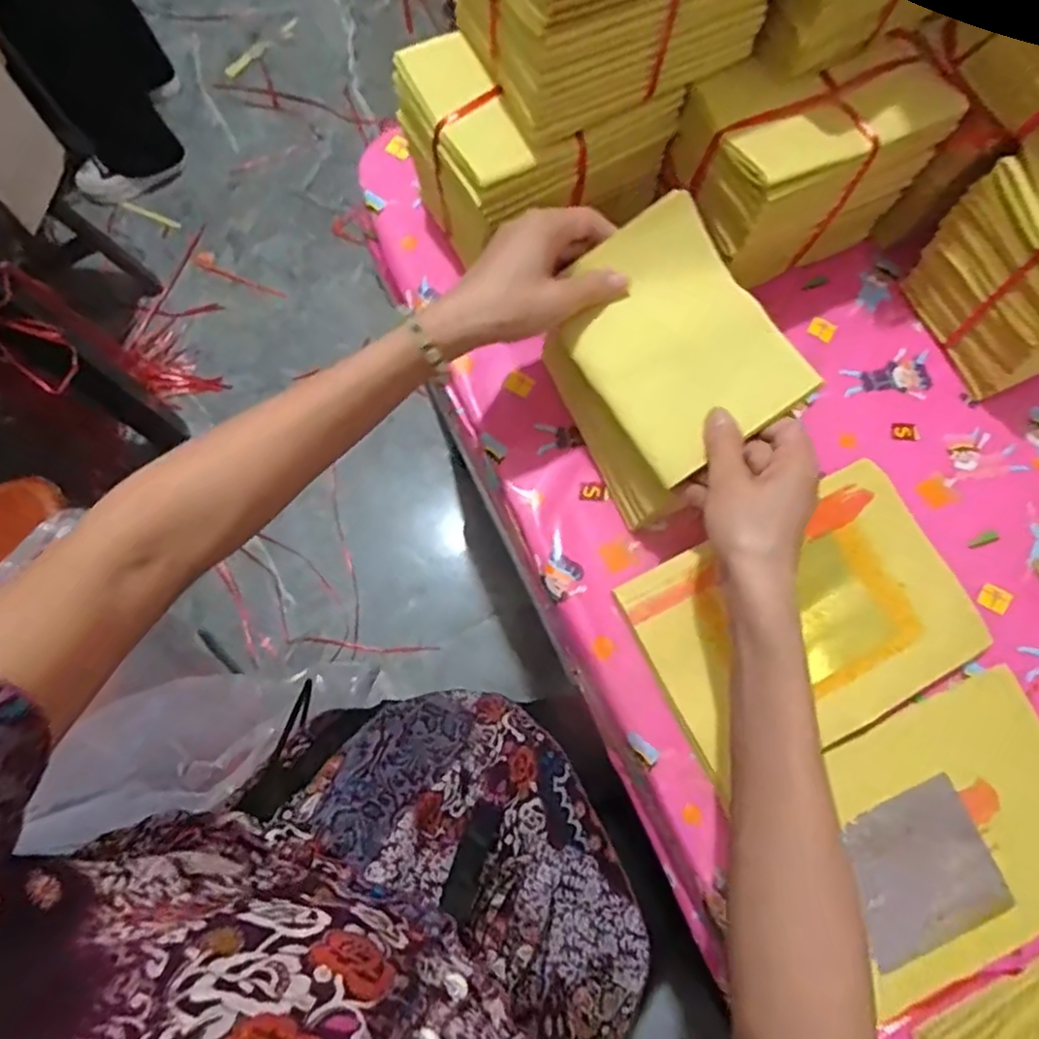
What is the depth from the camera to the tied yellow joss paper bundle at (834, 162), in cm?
49.6
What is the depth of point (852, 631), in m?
0.453
